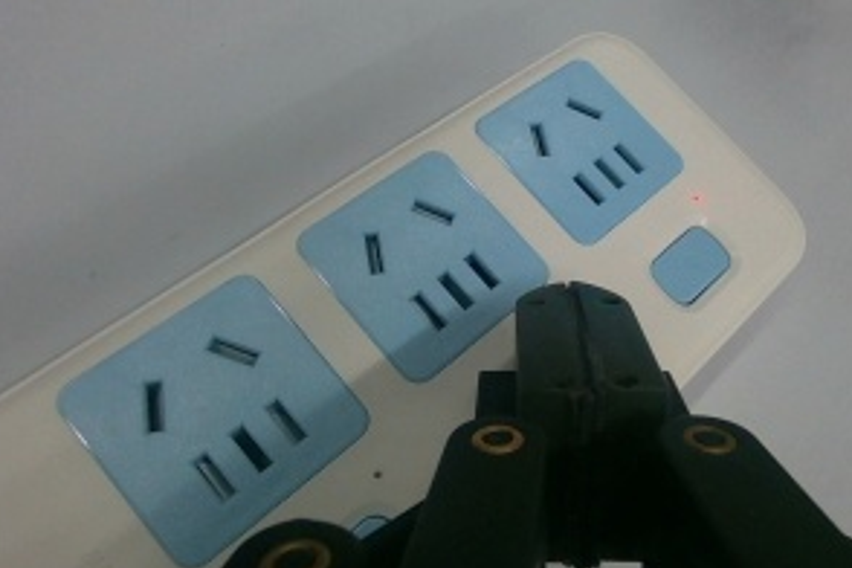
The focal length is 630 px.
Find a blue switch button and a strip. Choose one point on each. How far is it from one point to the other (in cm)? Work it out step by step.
Blue switch button: pixel (691, 262), depth ≈ 12.7 cm
Strip: pixel (357, 236), depth ≈ 11.2 cm
Gap across the image ≈ 6.4 cm
Depth gap = 12.7 - 11.2 = 1.5 cm
Distance = √(gap across the image² + depth gap²) = √(6.4² + 1.5²) = 6.6 cm
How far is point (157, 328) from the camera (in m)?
0.100
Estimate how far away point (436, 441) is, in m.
0.103
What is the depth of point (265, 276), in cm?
10.6
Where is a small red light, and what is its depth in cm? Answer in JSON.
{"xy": [694, 198], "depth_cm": 13.3}
